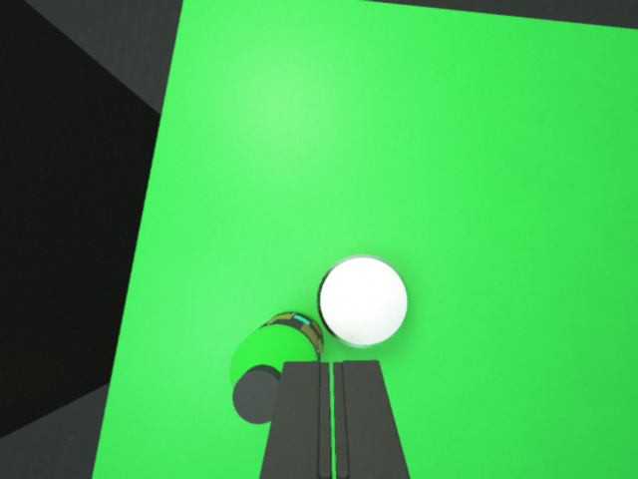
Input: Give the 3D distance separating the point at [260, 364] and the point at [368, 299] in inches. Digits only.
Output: 5.1
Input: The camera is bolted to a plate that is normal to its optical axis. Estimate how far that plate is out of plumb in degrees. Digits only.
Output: 85
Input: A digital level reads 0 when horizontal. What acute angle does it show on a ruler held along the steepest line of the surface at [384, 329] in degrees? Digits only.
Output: 0
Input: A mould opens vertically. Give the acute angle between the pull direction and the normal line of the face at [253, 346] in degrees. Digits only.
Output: 59
